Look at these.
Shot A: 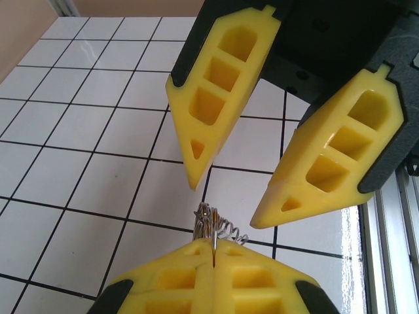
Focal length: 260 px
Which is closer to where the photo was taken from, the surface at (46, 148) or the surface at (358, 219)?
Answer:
The surface at (358, 219)
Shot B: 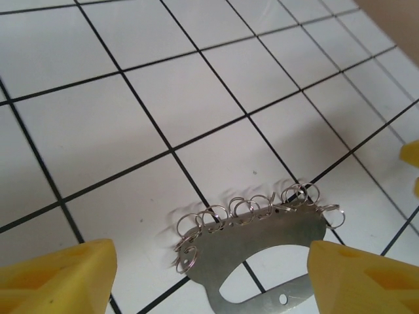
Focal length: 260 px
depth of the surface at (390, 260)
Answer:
72 millimetres
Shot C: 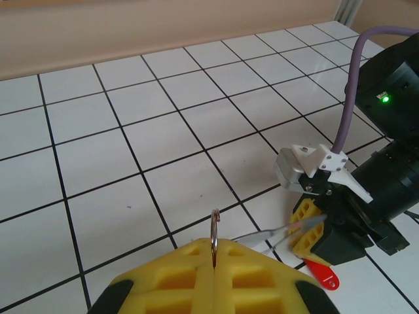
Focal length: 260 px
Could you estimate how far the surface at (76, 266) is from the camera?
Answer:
275 millimetres
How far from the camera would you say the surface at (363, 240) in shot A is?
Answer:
307 millimetres
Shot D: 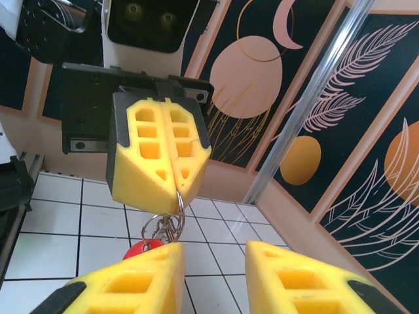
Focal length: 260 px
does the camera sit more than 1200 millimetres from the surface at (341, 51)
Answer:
No
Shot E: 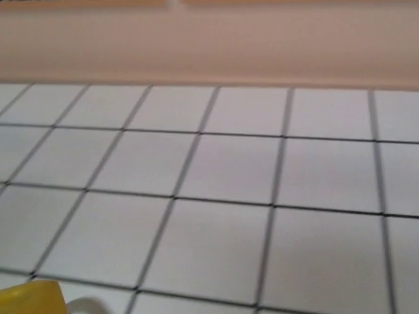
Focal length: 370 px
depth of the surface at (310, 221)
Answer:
329 millimetres
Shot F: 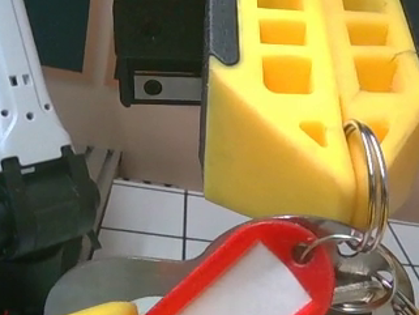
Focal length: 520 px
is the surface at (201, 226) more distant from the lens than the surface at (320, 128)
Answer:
Yes
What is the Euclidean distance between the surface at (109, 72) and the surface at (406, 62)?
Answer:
656 millimetres
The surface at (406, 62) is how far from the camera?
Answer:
104 millimetres
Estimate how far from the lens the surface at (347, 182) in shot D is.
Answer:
735 millimetres
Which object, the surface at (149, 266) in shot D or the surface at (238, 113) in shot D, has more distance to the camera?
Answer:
The surface at (238, 113) in shot D
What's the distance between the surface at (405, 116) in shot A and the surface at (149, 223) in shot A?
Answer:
322 millimetres
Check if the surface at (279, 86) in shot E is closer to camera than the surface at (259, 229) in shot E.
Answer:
No
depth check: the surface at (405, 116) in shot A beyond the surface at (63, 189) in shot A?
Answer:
No
